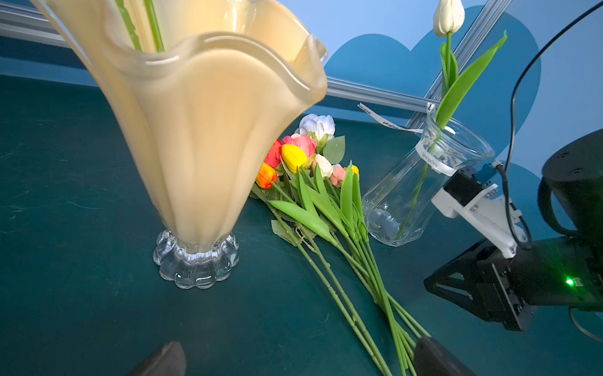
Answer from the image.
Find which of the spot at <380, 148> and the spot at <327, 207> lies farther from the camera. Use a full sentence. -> From the camera's viewpoint, the farther of the spot at <380, 148> and the spot at <327, 207> is the spot at <380, 148>.
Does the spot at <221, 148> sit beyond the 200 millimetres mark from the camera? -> no
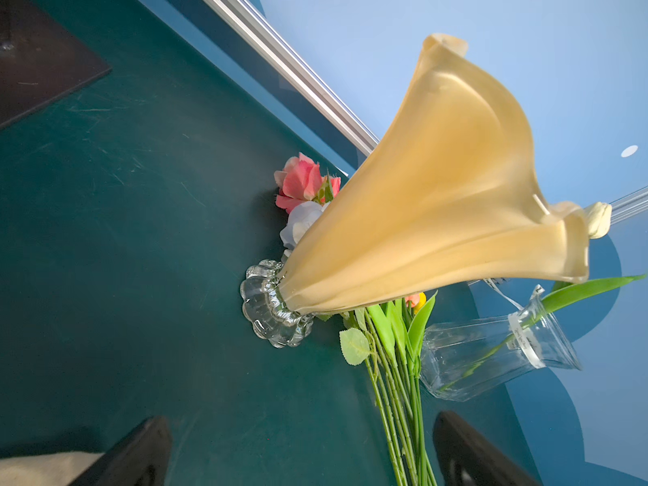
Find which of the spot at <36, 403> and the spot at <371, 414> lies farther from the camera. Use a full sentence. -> From the camera's viewpoint, the farther of the spot at <36, 403> and the spot at <371, 414> is the spot at <371, 414>.
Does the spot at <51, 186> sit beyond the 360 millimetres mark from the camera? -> no
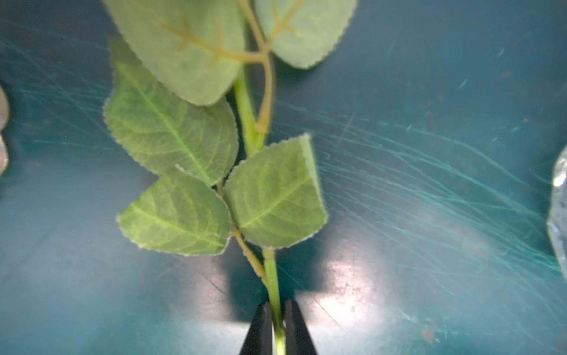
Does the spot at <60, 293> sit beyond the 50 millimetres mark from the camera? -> yes
